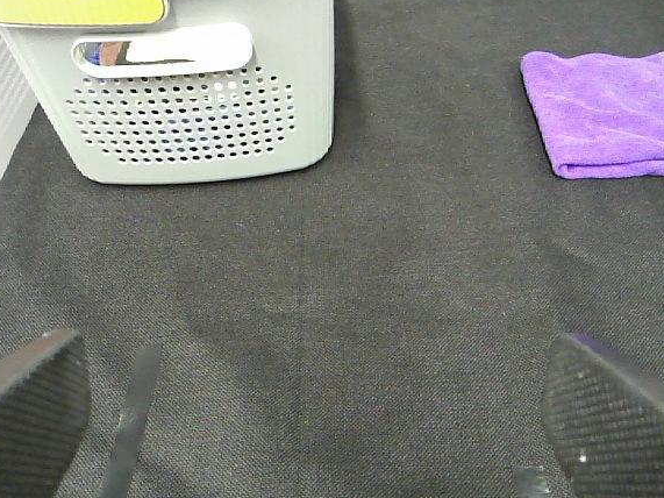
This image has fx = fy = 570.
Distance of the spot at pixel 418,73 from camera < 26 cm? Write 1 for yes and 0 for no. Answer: 0
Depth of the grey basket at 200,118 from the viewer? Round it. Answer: approximately 43 cm
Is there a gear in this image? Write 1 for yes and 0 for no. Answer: 0
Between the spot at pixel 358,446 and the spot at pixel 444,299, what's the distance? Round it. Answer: approximately 12 cm
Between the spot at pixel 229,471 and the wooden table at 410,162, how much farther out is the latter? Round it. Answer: not in this picture
